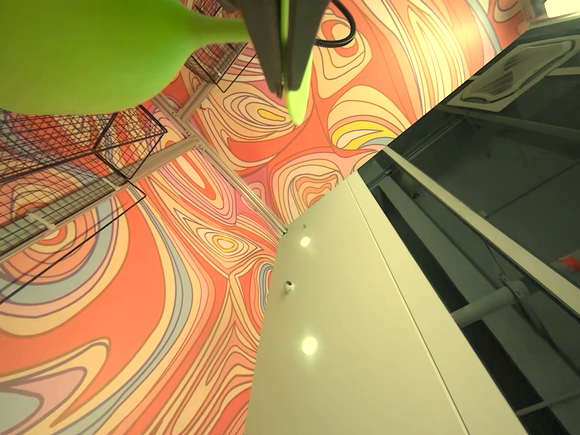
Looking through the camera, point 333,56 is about 78.7 cm away.
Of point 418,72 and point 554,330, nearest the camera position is point 418,72.
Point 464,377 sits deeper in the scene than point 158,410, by 86.5 cm.
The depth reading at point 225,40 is 10.4 cm.
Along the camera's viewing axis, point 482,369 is 123.5 cm out.
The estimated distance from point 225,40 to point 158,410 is 50.2 cm.
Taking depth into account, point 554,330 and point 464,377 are 70.4 cm apart.
